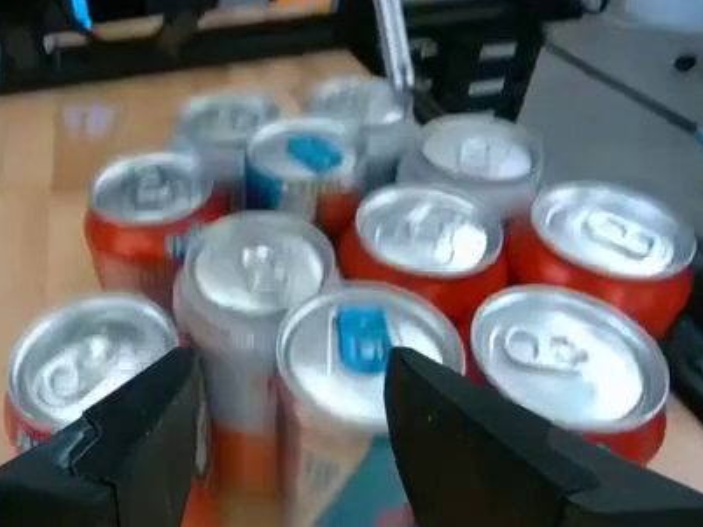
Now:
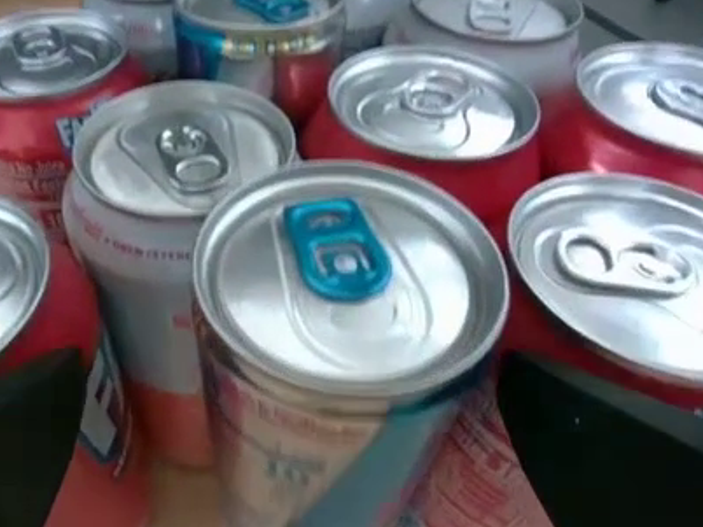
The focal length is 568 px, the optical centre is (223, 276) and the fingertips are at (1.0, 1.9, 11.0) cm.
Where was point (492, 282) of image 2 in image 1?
[456, 365]
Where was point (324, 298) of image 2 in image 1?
[352, 369]
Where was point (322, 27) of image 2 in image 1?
[351, 171]
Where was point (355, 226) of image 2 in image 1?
[379, 326]
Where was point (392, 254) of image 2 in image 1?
[397, 343]
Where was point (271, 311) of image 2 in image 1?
[323, 376]
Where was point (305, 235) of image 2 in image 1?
[347, 331]
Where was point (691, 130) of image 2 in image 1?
[608, 253]
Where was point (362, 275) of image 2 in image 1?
[377, 356]
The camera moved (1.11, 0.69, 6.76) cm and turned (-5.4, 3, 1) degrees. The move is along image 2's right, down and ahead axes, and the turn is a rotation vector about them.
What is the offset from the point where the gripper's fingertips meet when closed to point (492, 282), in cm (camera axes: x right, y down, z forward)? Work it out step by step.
Same point in image 1: (456, 365)
Lens distortion: small
Without the rotation = (456, 365) rotated by (5.4, -3, -1) degrees = (421, 306)
Parallax in x = 421 - 492 = -71 px
Pixels from centre = 421 - 223 = 198 px
Depth = (focal length * move right - pixels from centre * move ahead) / parallax = (568 * 1.11 - 198 * 6.76) / (-71) = (630.48 - 1338.48) / (-71) = -708 / (-71) = 10.0 cm
Right of the camera = (x - centre x) * depth / focal length = (492 - 223) * 10.0 / 568 = 4.7 cm
Down from the camera = (y - centre y) * depth / focal length = (282 - 276) * 10.0 / 568 = 0.1 cm
From the fingertips = (right, down, depth) - fingertips = (4.7, 0.1, 10.0) - (1.0, 1.9, 11.0) = (3.7, -1.8, -1.0) cm
Between the fingers? no
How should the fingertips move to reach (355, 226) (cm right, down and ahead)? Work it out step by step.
Same point in image 1: (379, 326)
Lens distortion: small
Without the rotation = (379, 326) rotated by (5.4, -3, -1) degrees = (347, 270)
Parallax in y = 270 - 226 = 44 px
Pixels from centre = 270 - 276 = -6 px
Depth = (focal length * move down - pixels from centre * move ahead) / parallax = (568 * 0.69 - (-6) * 6.76) / 44 = (391.92 - (-40.56)) / 44 = 432.48 / 44 = 9.8 cm
Right of the camera = (x - centre x) * depth / focal length = (355 - 223) * 9.8 / 568 = 2.3 cm
Down from the camera = (y - centre y) * depth / focal length = (226 - 276) * 9.8 / 568 = -0.9 cm
From the fingertips = (right, down, depth) - fingertips = (2.3, -0.9, 9.8) - (1.0, 1.9, 11.0) = (1.3, -2.8, -1.2) cm
Between the fingers? no
